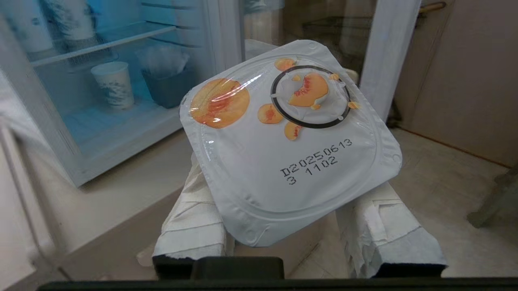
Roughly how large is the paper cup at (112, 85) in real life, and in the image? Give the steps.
Actual span: about 10.0 cm
Edge pixels: (108, 62), (116, 108)
Apparent span = sqrt((116 - 108)^2 + (108 - 62)^2) = 47 px
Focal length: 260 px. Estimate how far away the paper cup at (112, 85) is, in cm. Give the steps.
Depth = focal length * actual span / apparent span = 260 * 10.0 / 47 = 55.3 cm
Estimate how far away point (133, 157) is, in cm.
54.3
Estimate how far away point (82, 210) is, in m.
0.433
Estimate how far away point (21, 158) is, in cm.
50.9
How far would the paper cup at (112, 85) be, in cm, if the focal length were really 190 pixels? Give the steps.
Depth = focal length * actual span / apparent span = 190 * 10.0 / 47 = 40.4 cm
